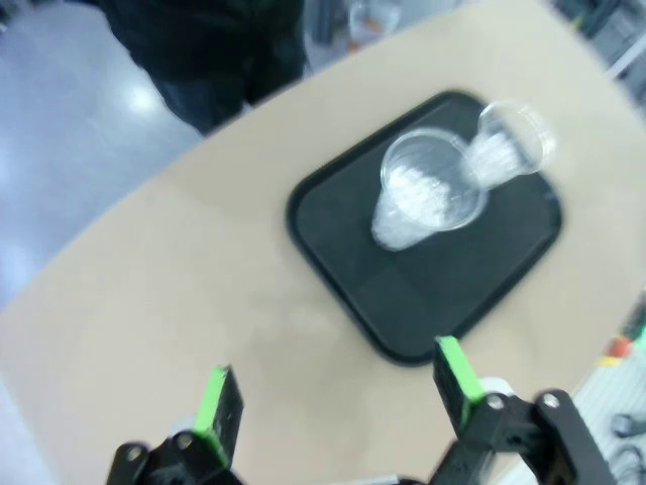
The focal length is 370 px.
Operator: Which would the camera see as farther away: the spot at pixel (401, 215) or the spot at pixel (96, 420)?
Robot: the spot at pixel (96, 420)
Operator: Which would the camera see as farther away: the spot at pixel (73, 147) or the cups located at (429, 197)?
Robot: the spot at pixel (73, 147)
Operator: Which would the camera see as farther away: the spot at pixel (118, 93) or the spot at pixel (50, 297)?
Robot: the spot at pixel (118, 93)
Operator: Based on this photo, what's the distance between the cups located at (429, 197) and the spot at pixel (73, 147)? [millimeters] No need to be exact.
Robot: 1734 millimetres
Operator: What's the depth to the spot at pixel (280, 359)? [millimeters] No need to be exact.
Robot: 400 millimetres
